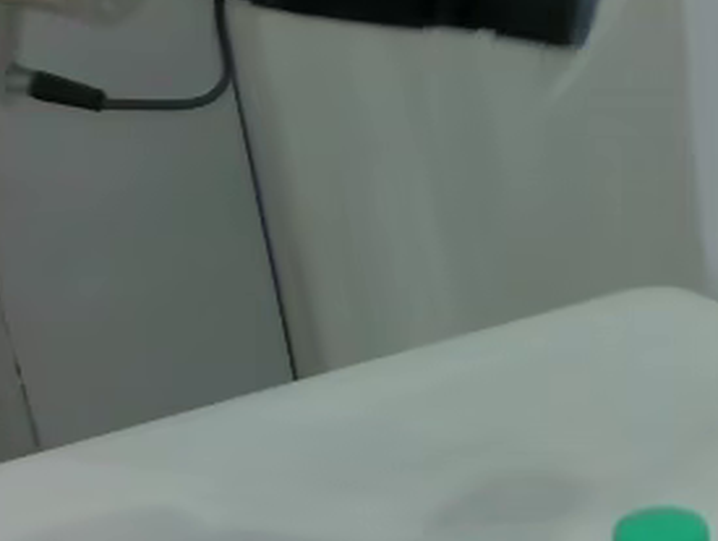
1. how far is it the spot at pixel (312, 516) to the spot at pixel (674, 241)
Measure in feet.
Best guess: 1.9 ft.
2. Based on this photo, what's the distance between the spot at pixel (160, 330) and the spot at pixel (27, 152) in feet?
roughly 1.0 ft
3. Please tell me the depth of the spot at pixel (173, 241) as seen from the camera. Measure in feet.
It's 7.3 ft away.
